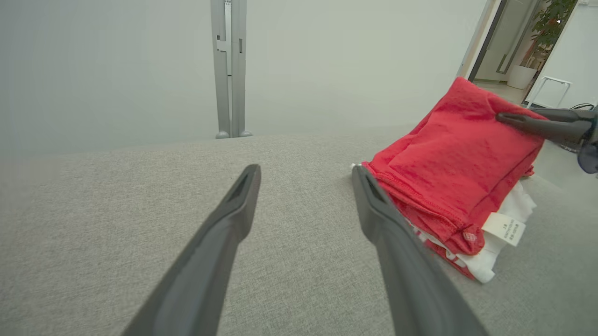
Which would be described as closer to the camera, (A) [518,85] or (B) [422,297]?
(B) [422,297]

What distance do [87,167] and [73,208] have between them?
0.086 metres

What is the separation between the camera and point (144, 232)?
209mm

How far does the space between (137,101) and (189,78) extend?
0.463ft

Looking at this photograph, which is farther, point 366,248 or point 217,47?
point 217,47

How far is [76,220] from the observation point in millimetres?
210

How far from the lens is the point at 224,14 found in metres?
0.556

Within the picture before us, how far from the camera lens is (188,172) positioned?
295mm

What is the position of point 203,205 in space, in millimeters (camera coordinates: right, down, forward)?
(-102, 48, 246)

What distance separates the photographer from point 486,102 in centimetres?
27.5

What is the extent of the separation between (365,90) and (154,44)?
0.670m

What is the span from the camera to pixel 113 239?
19.8 centimetres

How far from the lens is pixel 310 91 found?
758 millimetres

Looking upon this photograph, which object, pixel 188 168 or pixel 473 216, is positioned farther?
pixel 188 168

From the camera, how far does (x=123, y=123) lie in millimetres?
582

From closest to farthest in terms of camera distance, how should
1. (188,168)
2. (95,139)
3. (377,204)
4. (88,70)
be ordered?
(377,204)
(188,168)
(88,70)
(95,139)

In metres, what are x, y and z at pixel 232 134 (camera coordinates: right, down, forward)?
(-0.210, -0.084, 0.724)

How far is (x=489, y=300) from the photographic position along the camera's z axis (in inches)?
7.94

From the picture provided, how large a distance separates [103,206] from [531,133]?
47.1 cm

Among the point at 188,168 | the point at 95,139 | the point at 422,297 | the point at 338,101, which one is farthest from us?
the point at 338,101

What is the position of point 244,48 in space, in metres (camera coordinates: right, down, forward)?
(-0.146, -0.300, 0.607)

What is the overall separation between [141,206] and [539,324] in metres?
0.398

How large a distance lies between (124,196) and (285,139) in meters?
0.258
